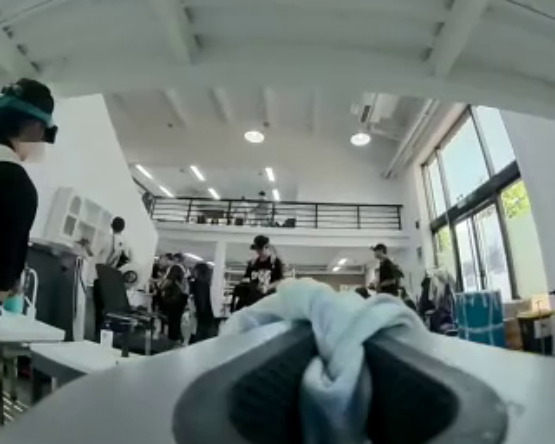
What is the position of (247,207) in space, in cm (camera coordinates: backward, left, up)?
(-765.6, 88.5, 41.9)

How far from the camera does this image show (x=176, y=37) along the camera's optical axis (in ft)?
5.244

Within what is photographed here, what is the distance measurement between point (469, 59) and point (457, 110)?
3.671 m

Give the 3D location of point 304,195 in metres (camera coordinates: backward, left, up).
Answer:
(-7.138, -0.727, 0.735)

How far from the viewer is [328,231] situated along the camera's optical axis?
7041mm

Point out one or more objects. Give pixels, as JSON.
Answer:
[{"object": "cloth", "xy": [337, 356]}]

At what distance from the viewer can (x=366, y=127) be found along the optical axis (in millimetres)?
6484

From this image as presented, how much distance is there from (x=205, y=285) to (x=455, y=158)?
5.513m

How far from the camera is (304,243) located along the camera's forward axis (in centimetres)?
710.0

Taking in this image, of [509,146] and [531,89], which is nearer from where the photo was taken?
[531,89]

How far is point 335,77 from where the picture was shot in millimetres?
1700

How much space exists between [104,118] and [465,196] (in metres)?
6.829

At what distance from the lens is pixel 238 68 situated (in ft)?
5.885

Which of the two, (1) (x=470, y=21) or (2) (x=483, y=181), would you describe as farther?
(2) (x=483, y=181)

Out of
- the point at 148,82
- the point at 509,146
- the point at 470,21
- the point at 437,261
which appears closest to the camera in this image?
the point at 470,21

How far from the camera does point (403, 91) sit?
5.624 feet

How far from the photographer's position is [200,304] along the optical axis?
2.489 m

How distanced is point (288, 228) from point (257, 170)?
6.196 feet
